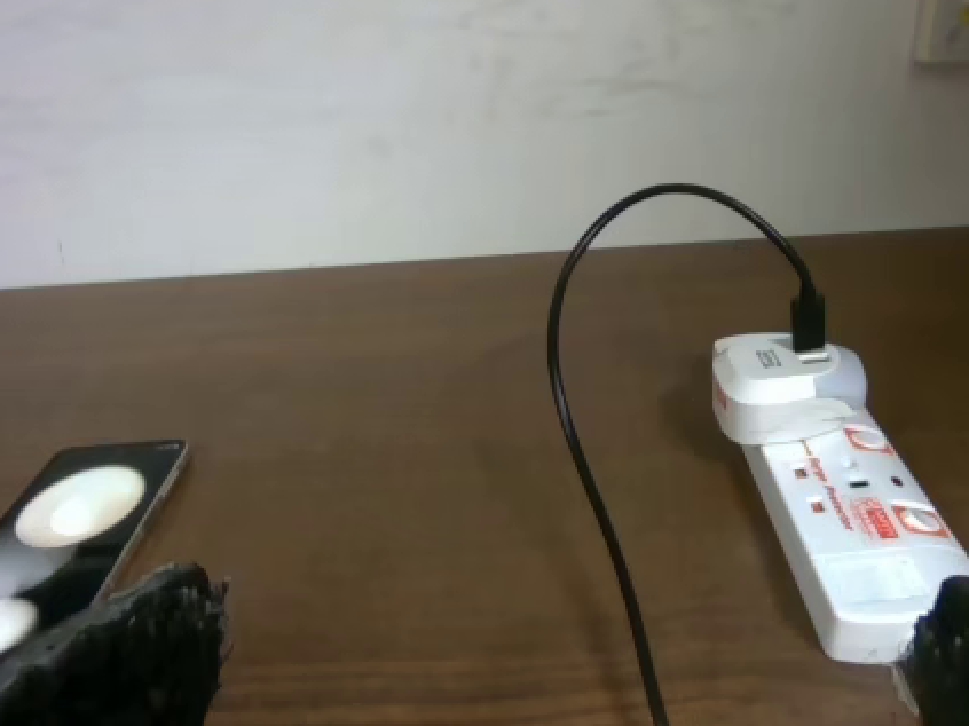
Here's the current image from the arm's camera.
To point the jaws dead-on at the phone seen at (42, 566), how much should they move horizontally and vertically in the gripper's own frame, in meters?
0.239 meters to the left, then 0.158 meters down
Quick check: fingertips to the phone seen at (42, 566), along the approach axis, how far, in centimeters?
18.1 centimeters
